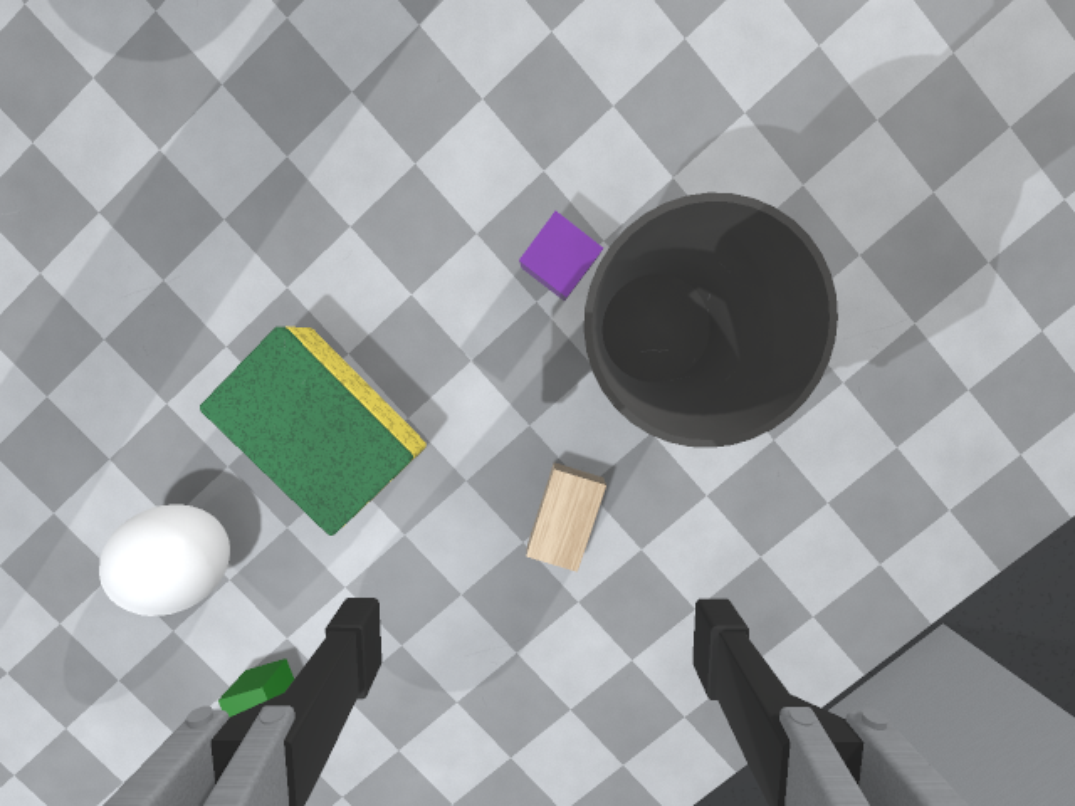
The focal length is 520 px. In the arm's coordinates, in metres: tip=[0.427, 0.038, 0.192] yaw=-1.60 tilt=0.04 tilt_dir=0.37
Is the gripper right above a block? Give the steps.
Block: at (565, 516)
Going straight down, the gripper lands at: (541, 494)
Error right in the picture: about 0.013 m
Error up in the picture: about -0.008 m
Picture right, in the arm's axes = (cos(yaw), sin(yaw)) = (cos(-1.60), sin(-1.60)) = (-0.029, -1.000)
Picture up, in the arm's axes = (-sin(yaw), cos(yaw)) = (1.000, -0.029)
Move = error right * picture right + error up * picture up = 0.013 * (-0.029, -1.000) + (-0.008) * (1.000, -0.029) = (-0.008, -0.013) m
Goal = tip + move = (0.427, 0.038) + (-0.008, -0.013) = (0.419, 0.025) m
Length of the move = sqrt((-0.008)^2 + (-0.013)^2) = 0.015 m
Lined up (within 0.02 m)? 0.015 < 0.02, so yes
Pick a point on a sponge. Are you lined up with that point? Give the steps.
Sponge: at (313, 425)
Going straight down, the gripper lands at: (541, 494)
Error right in the picture: about -0.113 m
Error up in the picture: about 0.045 m
Picture right, in the arm's axes = (cos(yaw), sin(yaw)) = (cos(-1.60), sin(-1.60)) = (-0.029, -1.000)
Picture up, in the arm's axes = (-sin(yaw), cos(yaw)) = (1.000, -0.029)
Move = error right * picture right + error up * picture up = -0.113 * (-0.029, -1.000) + 0.045 * (1.000, -0.029) = (0.048, 0.112) m
Goal = tip + move = (0.427, 0.038) + (0.048, 0.112) = (0.475, 0.150) m
Length of the move = sqrt(0.048^2 + 0.112^2) = 0.122 m
Lined up (within 0.02 m)? 0.122 >= 0.02, so no
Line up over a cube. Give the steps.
Cube: at (560, 256)
Going straight down, the gripper lands at: (541, 494)
Error right in the picture: about 0.008 m
Error up in the picture: about 0.128 m
Picture right, in the arm's axes = (cos(yaw), sin(yaw)) = (cos(-1.60), sin(-1.60)) = (-0.029, -1.000)
Picture up, in the arm's axes = (-sin(yaw), cos(yaw)) = (1.000, -0.029)
Move = error right * picture right + error up * picture up = 0.008 * (-0.029, -1.000) + 0.128 * (1.000, -0.029) = (0.128, -0.012) m
Goal = tip + move = (0.427, 0.038) + (0.128, -0.012) = (0.555, 0.026) m
Length of the move = sqrt(0.128^2 + (-0.012)^2) = 0.129 m
Lined up already (within 0.02 m)? 0.129 >= 0.02, so no
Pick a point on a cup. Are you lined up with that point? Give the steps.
Cup: at (711, 319)
Going straight down, the gripper lands at: (541, 494)
Error right in the picture: about 0.090 m
Error up in the picture: about 0.099 m
Picture right, in the arm's axes = (cos(yaw), sin(yaw)) = (cos(-1.60), sin(-1.60)) = (-0.029, -1.000)
Picture up, in the arm's axes = (-sin(yaw), cos(yaw)) = (1.000, -0.029)
Move = error right * picture right + error up * picture up = 0.090 * (-0.029, -1.000) + 0.099 * (1.000, -0.029) = (0.096, -0.093) m
Goal = tip + move = (0.427, 0.038) + (0.096, -0.093) = (0.523, -0.055) m
Length of the move = sqrt(0.096^2 + (-0.093)^2) = 0.134 m
Lined up (within 0.02 m)? 0.134 >= 0.02, so no
